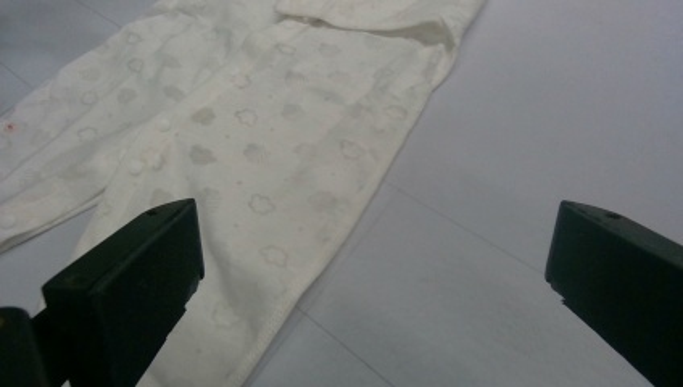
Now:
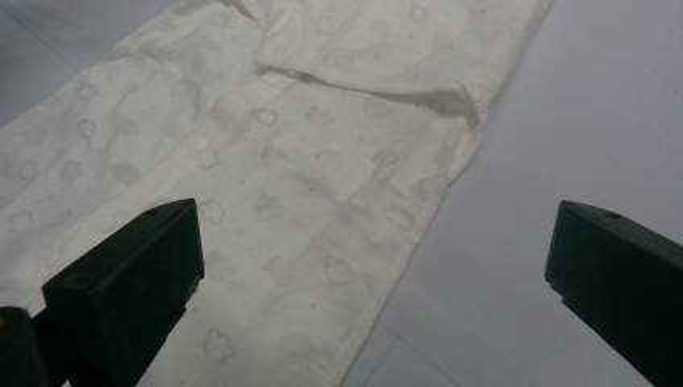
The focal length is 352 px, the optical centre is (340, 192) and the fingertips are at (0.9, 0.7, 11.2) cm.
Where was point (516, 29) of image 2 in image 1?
out of view
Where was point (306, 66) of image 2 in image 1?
[317, 13]
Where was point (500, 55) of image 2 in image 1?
out of view
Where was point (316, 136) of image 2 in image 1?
[327, 63]
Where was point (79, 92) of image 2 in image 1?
[126, 40]
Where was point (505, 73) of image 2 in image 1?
[473, 11]
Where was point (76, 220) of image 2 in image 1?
[137, 125]
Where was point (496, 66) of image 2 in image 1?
[466, 6]
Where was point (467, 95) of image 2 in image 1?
[444, 24]
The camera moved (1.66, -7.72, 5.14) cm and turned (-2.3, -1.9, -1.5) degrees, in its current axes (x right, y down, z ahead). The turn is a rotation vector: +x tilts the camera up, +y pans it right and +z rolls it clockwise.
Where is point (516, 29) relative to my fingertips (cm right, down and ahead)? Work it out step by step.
In image 1: out of view, so can't triangulate
Estimated depth ≈ 22.9 cm
Right of the camera ≈ 11.6 cm
Down from the camera ≈ -10.7 cm
From the fingertips = (right, down, depth) − fingertips = (11.6, -10.7, 22.9) − (0.9, 0.7, 11.2) = (10.7, -11.4, 11.7) cm
Would the fingertips close on that exact spot? no
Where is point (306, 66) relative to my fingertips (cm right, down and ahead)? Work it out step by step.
In image 1: (317, 13)
Lens distortion: small
Without the rotation = (317, 13) rotated by (2.3, 1.9, 1.5) degrees = (333, -5)
Disparity in y = -5 − 66 = -71 px
Pixels from centre = -5 − 192 = -197 px
Depth = (focal length × move down − pixels from centre × move ahead) / disparity = (352 × (-7.72) − (-197) × 5.14) / (-71) = (-2717.44 − (-1012.58)) / (-71) = -1704.86 / (-71) = 24.0 cm
Right of the camera = (x − centre x) × depth / focal length = (306 − 340) × 24.0 / 352 = -2.3 cm
Down from the camera = (y − centre y) × depth / focal length = (66 − 192) × 24.0 / 352 = -8.6 cm
From the fingertips = (right, down, depth) − fingertips = (-2.3, -8.6, 24.0) − (0.9, 0.7, 11.2) = (-3.2, -9.3, 12.8) cm
Would the fingertips close on that exact spot? no
